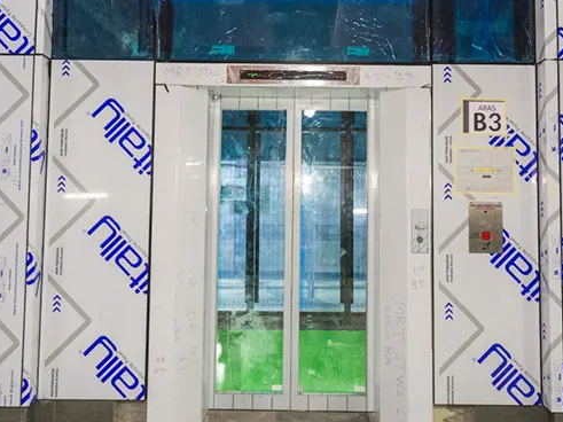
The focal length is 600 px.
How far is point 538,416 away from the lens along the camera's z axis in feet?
13.9

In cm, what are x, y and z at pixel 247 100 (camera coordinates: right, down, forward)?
(-27, -90, 477)

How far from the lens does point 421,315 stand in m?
4.20

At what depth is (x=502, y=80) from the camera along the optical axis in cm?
421

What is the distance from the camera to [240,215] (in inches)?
192

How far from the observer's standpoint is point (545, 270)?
13.6 ft

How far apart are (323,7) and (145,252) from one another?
220 cm

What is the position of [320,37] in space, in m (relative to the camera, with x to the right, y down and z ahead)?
(0.29, -1.28, 4.28)

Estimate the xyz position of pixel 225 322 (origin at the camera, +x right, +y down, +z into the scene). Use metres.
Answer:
(-0.44, 0.88, 4.89)

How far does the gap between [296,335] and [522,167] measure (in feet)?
6.97

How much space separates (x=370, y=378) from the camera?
4.68 metres

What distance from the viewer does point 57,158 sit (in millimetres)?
4332

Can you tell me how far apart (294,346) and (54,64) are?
9.12 feet

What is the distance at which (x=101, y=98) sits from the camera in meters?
4.31

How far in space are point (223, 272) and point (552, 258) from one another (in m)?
2.47

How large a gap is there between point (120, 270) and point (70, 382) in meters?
0.84

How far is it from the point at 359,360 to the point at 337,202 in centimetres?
125

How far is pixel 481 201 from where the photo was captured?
4221mm
